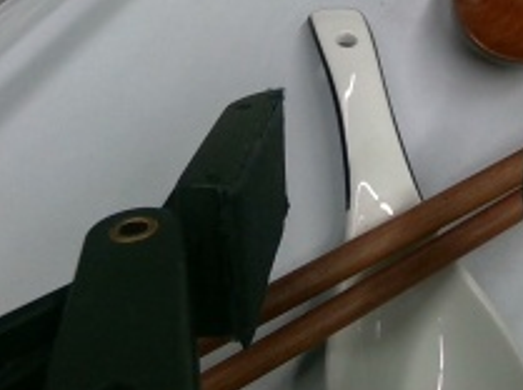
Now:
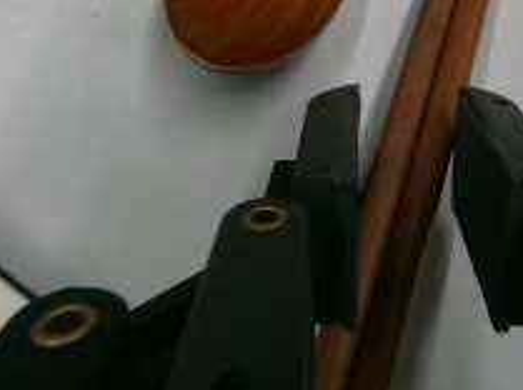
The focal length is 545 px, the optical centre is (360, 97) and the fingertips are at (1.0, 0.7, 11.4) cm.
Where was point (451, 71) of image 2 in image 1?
out of view
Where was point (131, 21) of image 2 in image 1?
[407, 13]
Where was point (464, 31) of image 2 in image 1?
out of view
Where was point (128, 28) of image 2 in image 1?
[405, 18]
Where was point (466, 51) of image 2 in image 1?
out of view
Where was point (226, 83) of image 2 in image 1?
[470, 73]
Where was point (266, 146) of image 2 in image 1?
[496, 124]
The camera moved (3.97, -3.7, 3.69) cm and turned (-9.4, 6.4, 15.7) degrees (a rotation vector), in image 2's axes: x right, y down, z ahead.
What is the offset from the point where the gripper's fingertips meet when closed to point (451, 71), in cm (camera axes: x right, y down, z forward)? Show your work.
Same point in image 1: out of view, so can't triangulate
Depth ≈ 10.7 cm
Right of the camera = (x - centre x) * depth / focal length = (451 - 360) * 10.7 / 545 = 1.8 cm
Down from the camera = (y - centre y) * depth / focal length = (71 - 97) * 10.7 / 545 = -0.5 cm
Offset = (right, down, depth) - fingertips = (1.8, -0.5, 10.7) - (1.0, 0.7, 11.4) = (0.8, -1.2, -0.7) cm
Would the fingertips close on that exact spot? maybe
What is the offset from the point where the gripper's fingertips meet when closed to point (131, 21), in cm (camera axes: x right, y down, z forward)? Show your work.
Same point in image 1: (407, 13)
Lens distortion: small
Corrected for the turn = (407, 13) rotated by (9.4, -6.4, -15.7) degrees = (309, -82)
Disparity in x = 309 - 131 = 178 px
Pixels from centre = 309 - 360 = -51 px
Depth = (focal length * move right - pixels from centre * move ahead) / disparity = (545 * 3.97 - (-51) * 3.69) / 178 = (2163.65 - (-188.19)) / 178 = 2351.84 / 178 = 13.2 cm
Right of the camera = (x - centre x) * depth / focal length = (131 - 360) * 13.2 / 545 = -5.5 cm
Down from the camera = (y - centre y) * depth / focal length = (21 - 97) * 13.2 / 545 = -1.8 cm
Offset = (right, down, depth) - fingertips = (-5.5, -1.8, 13.2) - (1.0, 0.7, 11.4) = (-6.5, -2.5, 1.8) cm
Would the fingertips close on that exact spot? no
